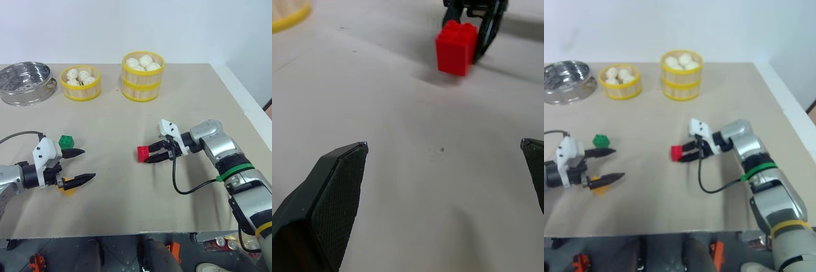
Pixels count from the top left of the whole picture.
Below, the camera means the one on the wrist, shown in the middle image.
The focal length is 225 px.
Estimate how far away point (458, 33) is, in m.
0.208
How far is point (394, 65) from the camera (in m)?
0.256
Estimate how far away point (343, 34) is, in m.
0.318
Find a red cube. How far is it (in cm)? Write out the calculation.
Pixel: (457, 48)
Endpoints: (449, 73), (459, 22)
Span in the image = √((459 - 449)² + (73 - 22)²) = 52 px
Real span ≈ 4.9 cm
Distance from the camera = focal length · real span / span in the image = 225 · 4.9 / 52 = 21.2 cm
